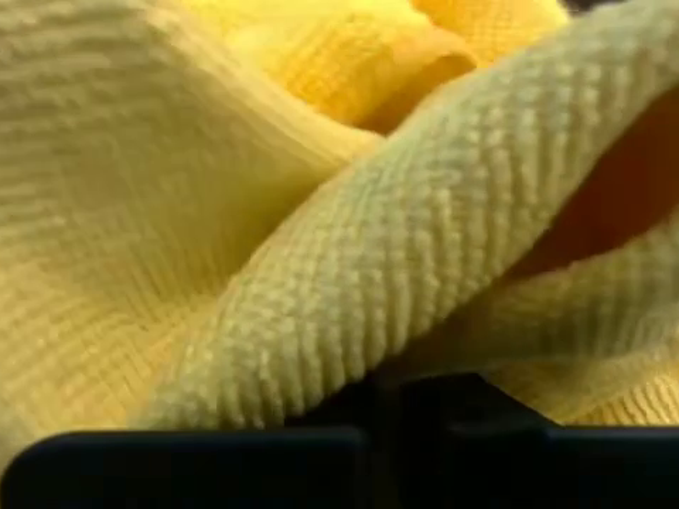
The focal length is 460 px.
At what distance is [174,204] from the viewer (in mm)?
88

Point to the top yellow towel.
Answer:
[444,269]

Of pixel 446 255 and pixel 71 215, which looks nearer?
pixel 446 255

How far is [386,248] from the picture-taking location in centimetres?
6.5

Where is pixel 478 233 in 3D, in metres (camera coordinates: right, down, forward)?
(0.019, -0.003, 0.064)

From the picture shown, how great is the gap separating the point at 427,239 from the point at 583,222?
0.092ft

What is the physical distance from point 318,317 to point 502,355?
0.032 meters

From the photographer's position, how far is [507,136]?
0.061m

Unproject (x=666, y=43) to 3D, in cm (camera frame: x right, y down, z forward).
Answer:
(4.0, -2.6, 5.6)

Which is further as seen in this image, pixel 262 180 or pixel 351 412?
pixel 262 180

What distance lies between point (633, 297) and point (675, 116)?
0.086 ft

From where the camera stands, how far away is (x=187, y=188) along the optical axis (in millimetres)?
87

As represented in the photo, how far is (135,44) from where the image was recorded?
7.5cm

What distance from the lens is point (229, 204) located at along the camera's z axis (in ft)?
0.294

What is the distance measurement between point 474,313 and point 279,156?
0.045m

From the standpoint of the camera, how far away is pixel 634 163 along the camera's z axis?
0.069 m

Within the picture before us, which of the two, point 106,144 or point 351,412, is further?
point 106,144

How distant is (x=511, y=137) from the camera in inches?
2.39
